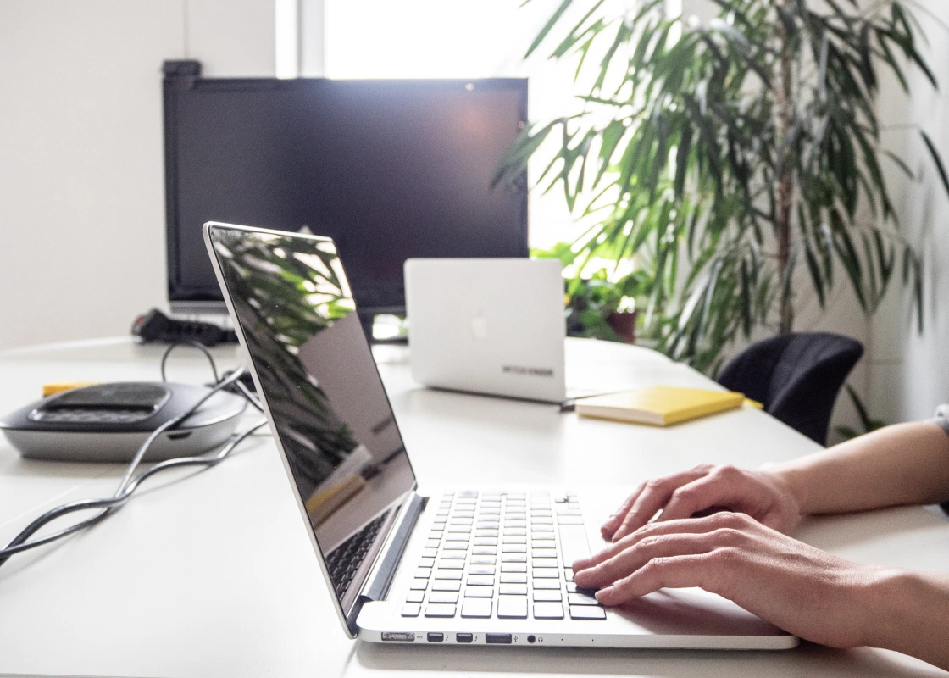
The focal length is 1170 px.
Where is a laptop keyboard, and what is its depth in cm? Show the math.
Pixel: (502, 559)
Opposite edges: (417, 569), (587, 552)
Size in pixels = sqrt((587 - 417)^2 + (569 - 552)^2) = 171 px
Physical size ≈ 9.6 cm
Distance = focal length * physical size / size in pixels = 1170 * 9.6 / 171 = 65.7 cm
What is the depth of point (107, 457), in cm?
85.5
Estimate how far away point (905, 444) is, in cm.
81.0
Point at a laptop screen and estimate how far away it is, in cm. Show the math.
Pixel: (316, 389)
Opposite edges: (265, 233), (364, 577)
Size in pixels = sqrt((364 - 265)^2 + (577 - 233)^2) = 358 px
Physical size ≈ 20.3 cm
Distance = focal length * physical size / size in pixels = 1170 * 20.3 / 358 = 66.3 cm
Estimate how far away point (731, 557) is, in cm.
58.7
